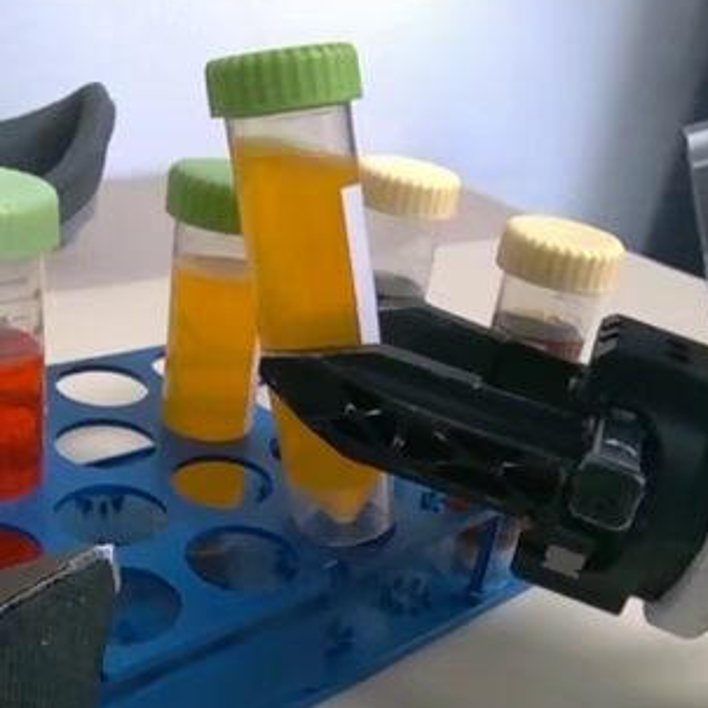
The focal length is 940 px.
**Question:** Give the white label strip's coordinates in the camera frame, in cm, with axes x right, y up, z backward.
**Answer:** [-0.1, 6.5, -20.6]

